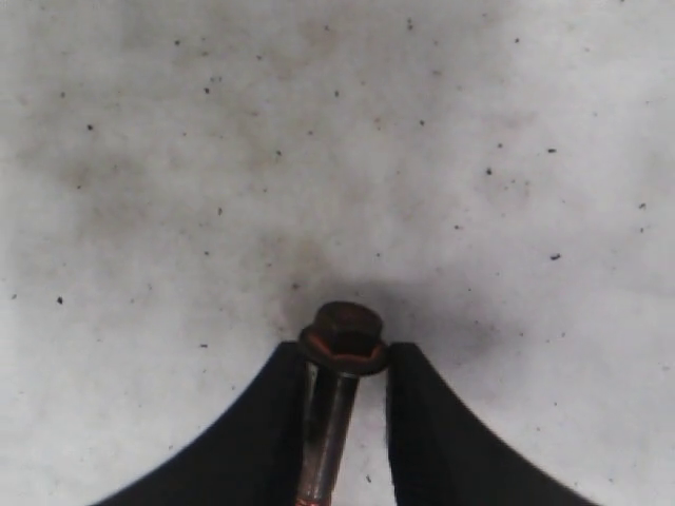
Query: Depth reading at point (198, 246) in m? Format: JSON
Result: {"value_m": 0.131}
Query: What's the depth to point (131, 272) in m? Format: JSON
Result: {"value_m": 0.135}
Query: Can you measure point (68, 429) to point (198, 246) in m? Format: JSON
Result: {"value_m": 0.070}
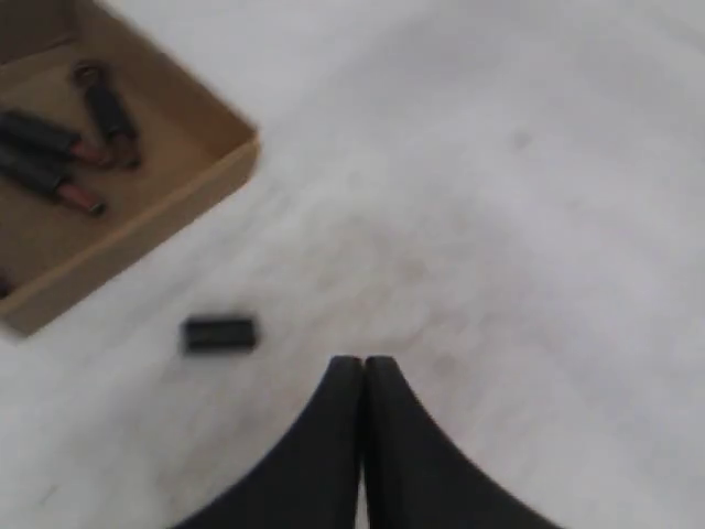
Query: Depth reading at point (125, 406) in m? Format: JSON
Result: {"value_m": 0.226}
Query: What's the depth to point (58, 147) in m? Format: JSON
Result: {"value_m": 0.253}
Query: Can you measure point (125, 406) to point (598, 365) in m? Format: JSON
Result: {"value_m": 0.229}
